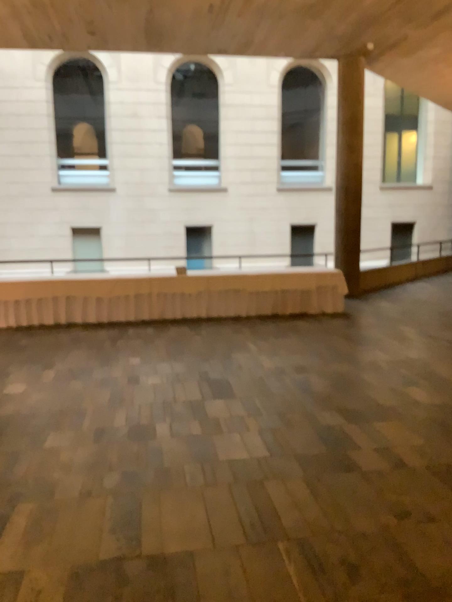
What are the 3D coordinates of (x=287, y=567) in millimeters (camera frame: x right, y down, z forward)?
(284, 1247, 2320)

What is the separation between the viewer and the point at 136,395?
15.2ft

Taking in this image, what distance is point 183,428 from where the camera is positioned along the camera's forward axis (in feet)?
12.7

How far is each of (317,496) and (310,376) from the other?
2.17 metres

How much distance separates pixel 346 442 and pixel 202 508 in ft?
4.08

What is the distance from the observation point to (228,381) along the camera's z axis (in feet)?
16.3

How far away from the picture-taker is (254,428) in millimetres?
3844

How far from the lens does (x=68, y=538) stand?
8.36 feet

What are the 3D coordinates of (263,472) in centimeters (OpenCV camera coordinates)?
(24, 111, 315)

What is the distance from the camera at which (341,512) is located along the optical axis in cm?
271

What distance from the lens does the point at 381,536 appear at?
2510 millimetres

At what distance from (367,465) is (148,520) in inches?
55.4

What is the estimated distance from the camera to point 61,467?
3.27m

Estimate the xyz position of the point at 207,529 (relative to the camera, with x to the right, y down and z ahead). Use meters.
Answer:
(-0.09, 1.20, 2.59)

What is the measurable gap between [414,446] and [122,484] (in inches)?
76.6

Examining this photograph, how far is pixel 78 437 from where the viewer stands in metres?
3.74
